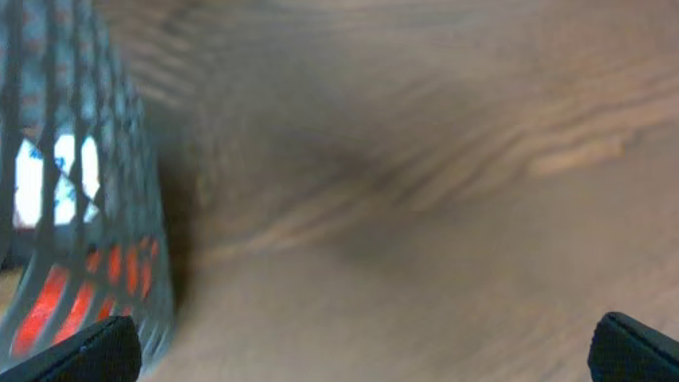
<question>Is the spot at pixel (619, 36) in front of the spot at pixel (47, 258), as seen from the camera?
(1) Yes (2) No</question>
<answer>2</answer>
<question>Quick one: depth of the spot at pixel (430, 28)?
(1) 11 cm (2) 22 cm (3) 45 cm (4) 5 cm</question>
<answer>3</answer>
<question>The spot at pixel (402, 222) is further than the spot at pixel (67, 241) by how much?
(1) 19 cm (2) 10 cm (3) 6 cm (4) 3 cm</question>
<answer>1</answer>
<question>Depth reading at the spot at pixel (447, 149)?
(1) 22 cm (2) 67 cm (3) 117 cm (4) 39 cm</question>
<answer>4</answer>
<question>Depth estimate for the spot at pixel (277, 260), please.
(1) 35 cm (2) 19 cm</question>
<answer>1</answer>
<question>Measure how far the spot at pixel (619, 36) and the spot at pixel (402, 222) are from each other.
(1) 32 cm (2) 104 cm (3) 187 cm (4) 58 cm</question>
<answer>1</answer>
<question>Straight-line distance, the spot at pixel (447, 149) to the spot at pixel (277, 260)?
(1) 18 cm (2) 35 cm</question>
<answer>1</answer>
